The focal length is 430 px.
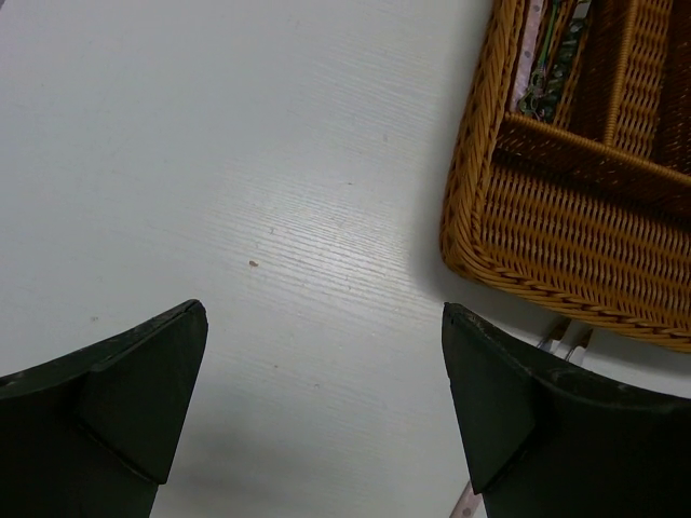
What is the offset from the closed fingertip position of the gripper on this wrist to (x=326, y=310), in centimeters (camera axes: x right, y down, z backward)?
(-0.3, 2.0, -18.1)

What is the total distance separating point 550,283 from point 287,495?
26.6 centimetres

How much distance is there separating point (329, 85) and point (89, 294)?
0.25 m

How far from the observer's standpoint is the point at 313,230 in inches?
13.34

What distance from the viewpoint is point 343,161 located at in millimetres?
351

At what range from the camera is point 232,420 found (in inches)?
12.18

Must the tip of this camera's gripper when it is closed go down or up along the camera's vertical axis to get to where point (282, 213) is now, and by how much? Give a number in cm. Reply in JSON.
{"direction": "up", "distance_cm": 5.6}

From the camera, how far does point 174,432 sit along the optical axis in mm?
122

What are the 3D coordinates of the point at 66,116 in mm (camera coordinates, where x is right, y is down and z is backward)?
(-211, -115, -326)

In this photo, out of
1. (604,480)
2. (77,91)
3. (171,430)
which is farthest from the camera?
(77,91)

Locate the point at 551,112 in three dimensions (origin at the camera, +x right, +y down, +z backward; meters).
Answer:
(0.185, -0.130, -0.364)

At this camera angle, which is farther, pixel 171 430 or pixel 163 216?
pixel 163 216

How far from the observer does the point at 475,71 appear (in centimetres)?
37.2

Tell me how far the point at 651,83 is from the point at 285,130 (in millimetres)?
344

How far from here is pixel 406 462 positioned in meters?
0.32

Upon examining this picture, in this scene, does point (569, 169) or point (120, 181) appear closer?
point (120, 181)

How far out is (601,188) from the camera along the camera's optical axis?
1.193 ft

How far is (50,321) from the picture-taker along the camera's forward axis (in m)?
0.30

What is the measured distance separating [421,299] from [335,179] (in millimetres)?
120

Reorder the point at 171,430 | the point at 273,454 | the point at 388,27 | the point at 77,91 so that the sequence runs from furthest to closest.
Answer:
the point at 388,27 → the point at 77,91 → the point at 273,454 → the point at 171,430

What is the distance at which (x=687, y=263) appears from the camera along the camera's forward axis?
14.74 inches

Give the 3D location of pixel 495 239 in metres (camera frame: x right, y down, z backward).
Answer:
(0.129, -0.020, -0.347)

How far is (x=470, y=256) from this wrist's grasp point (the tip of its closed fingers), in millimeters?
167

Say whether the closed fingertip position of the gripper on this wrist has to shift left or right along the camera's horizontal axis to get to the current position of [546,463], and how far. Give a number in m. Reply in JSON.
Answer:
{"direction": "right", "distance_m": 0.042}

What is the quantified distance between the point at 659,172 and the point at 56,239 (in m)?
0.46

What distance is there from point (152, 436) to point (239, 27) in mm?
350

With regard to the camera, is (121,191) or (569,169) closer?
(121,191)
